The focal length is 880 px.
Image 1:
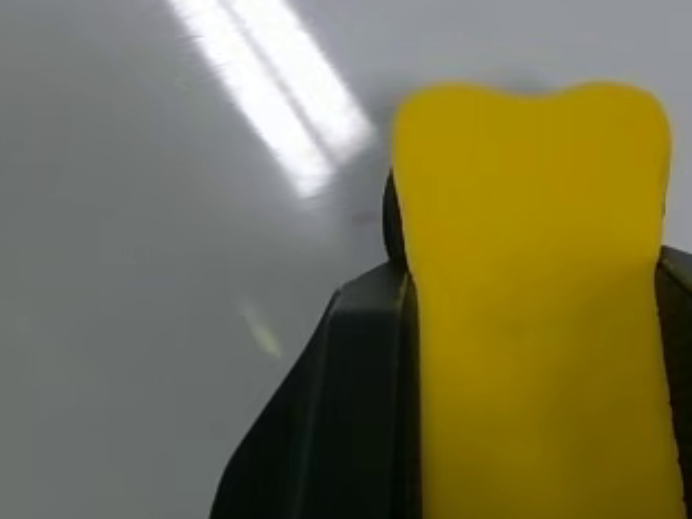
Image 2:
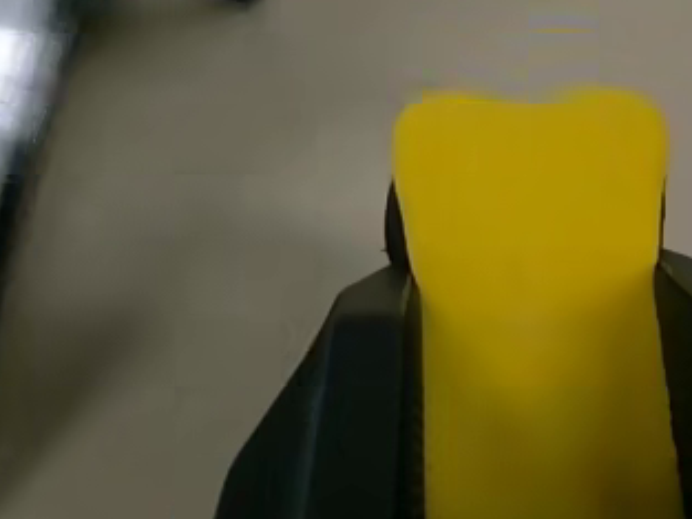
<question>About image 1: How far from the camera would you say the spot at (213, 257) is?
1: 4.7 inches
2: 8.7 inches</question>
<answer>1</answer>
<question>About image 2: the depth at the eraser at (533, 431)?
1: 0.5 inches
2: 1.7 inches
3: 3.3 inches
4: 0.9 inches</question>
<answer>3</answer>
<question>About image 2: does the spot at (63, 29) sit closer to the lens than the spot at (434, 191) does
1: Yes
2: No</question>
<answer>2</answer>
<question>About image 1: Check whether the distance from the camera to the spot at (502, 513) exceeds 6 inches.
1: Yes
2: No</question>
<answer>2</answer>
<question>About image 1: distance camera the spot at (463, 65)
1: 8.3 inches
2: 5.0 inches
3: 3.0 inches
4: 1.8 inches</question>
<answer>2</answer>
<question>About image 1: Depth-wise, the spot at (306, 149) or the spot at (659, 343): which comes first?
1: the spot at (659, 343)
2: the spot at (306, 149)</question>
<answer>1</answer>
